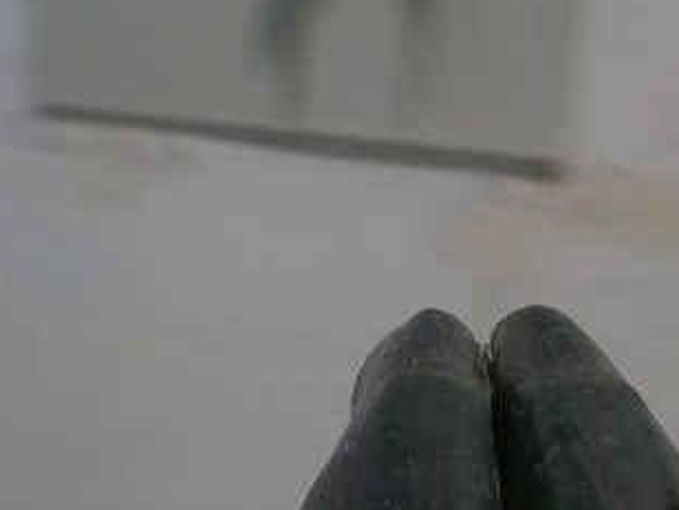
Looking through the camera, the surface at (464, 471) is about 66 mm away.
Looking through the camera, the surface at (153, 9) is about 480 mm away.
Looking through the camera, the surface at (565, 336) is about 85 mm away.
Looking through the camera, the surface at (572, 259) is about 441 mm away.
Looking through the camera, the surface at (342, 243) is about 479 mm away.
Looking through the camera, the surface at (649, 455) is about 66 mm away.
